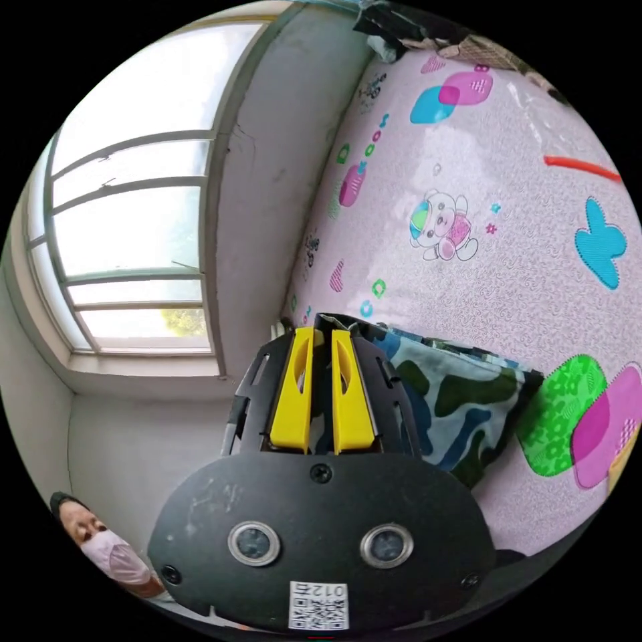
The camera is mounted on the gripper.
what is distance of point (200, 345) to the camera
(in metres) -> 1.608 meters
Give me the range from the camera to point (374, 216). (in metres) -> 0.399 meters
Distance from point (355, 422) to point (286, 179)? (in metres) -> 0.899 meters
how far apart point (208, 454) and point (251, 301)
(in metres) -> 1.797 meters
